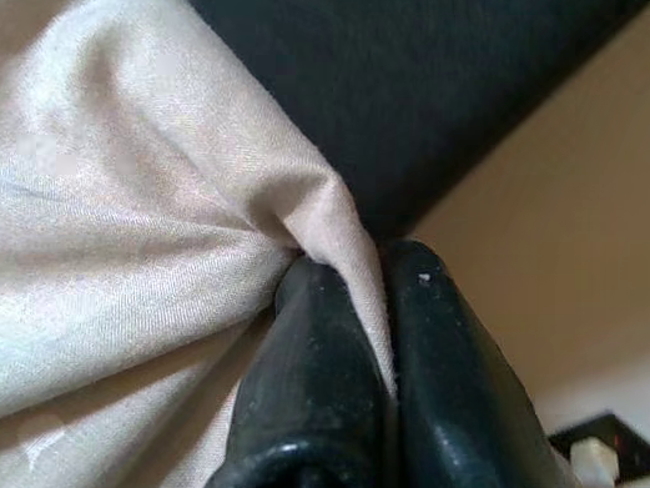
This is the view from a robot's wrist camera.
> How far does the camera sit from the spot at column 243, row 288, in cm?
Roughly 8.4 centimetres from the viewpoint.
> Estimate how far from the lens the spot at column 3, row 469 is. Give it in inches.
Maybe 3.2 inches.
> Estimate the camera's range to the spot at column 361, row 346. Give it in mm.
I'd say 61 millimetres.
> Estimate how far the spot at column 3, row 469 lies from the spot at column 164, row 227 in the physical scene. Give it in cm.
My estimate is 4.5 centimetres.
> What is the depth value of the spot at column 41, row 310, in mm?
That's 83 millimetres.
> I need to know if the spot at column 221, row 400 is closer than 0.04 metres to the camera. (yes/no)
no
